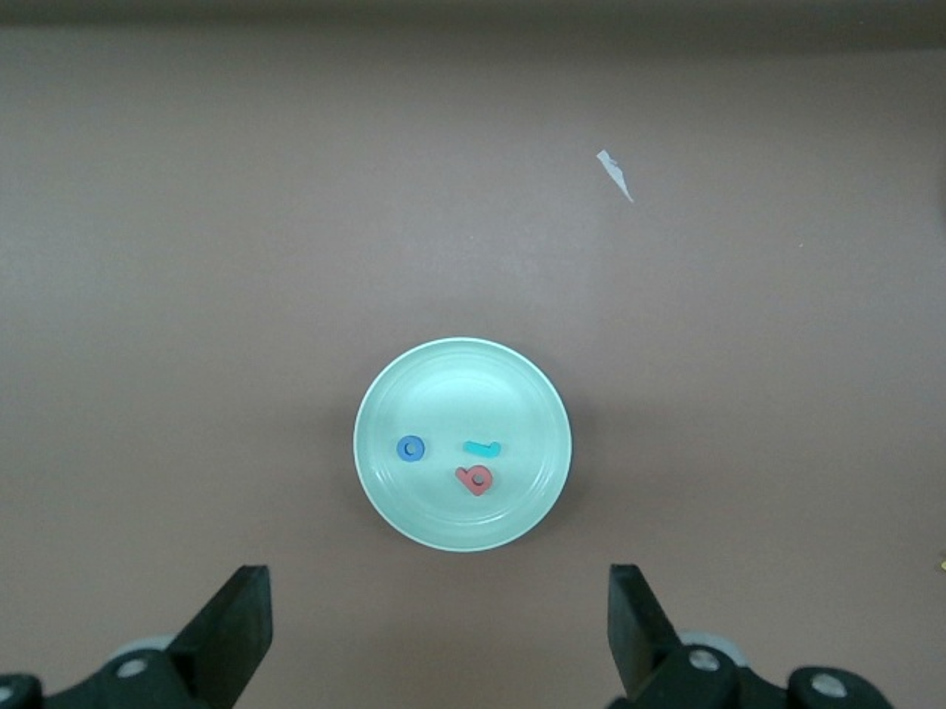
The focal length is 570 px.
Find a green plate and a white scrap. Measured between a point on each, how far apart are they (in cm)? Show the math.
Green plate: pixel (451, 392), depth: about 53.8 cm
White scrap: pixel (606, 158), depth: about 52.0 cm
Gap across the image: about 25.6 cm
Depth gap = 53.8 - 52.0 = 1.8 cm
Straight-line distance = sqrt(gap across the image^2 + depth gap^2) = sqrt(25.6^2 + 1.8^2) = 25.7 cm
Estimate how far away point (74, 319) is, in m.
0.552
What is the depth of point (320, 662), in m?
0.567
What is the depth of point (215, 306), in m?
0.545
